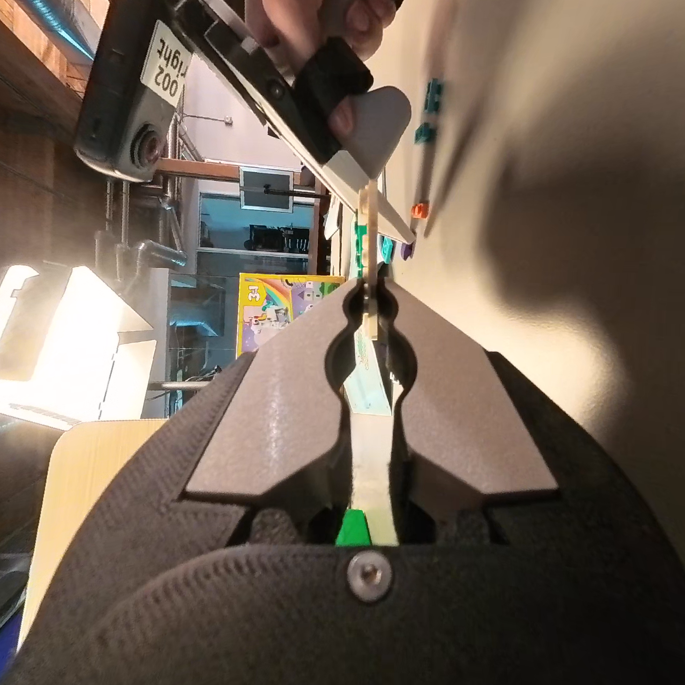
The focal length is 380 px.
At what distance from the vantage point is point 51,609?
0.06m

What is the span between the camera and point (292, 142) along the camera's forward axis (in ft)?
0.66

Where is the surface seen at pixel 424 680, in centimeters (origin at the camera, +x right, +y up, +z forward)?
(1.0, -3.7, 4.4)

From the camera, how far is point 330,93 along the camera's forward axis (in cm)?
17.4

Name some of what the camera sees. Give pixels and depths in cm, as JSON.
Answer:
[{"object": "yellow box", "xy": [285, 307], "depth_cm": 52.2}, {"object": "lamp", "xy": [52, 346], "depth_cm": 55.6}, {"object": "table", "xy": [654, 113], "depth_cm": 7.0}]

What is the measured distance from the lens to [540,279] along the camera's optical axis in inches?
4.22

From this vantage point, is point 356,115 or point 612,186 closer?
point 612,186

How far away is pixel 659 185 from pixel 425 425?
6.9cm

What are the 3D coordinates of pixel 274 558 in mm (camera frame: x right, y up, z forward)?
(-9, -29, 55)

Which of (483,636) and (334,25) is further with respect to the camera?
(334,25)

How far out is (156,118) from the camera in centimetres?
21.3

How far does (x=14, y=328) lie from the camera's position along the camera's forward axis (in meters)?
0.56

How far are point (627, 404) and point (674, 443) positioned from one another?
0.039 feet

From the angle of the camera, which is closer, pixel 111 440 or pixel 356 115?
pixel 356 115

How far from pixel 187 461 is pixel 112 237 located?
553.2 centimetres

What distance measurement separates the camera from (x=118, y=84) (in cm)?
18.8

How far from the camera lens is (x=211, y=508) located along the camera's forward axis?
6.6 centimetres

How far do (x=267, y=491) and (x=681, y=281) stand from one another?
8.6 cm
